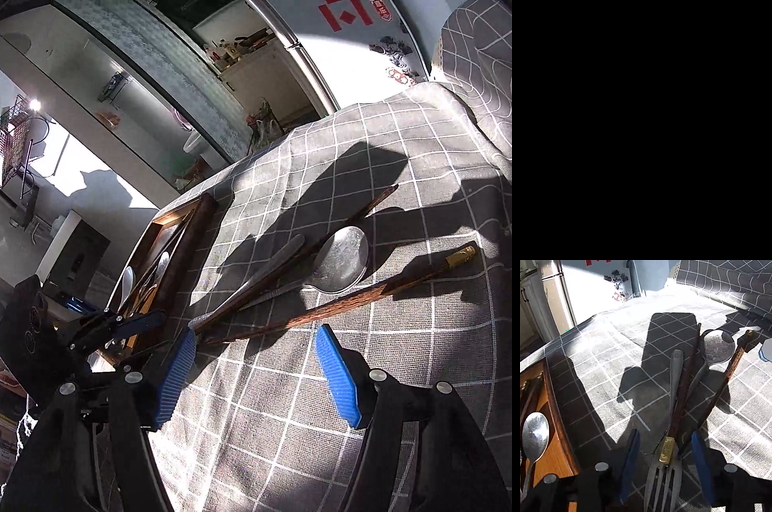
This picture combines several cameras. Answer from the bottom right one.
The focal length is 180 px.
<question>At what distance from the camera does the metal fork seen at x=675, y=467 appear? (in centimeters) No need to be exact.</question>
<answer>It's 13 cm away.</answer>
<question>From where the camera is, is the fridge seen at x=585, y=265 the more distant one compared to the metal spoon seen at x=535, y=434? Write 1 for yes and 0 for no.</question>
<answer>1</answer>
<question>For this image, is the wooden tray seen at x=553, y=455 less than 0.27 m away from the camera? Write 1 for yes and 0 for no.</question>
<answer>1</answer>
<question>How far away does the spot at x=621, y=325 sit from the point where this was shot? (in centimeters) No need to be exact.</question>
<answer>I'd say 32 cm.</answer>
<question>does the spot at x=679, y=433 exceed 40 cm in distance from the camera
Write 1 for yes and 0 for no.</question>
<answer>0</answer>
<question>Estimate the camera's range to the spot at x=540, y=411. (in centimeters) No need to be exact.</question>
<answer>Close to 18 cm.</answer>
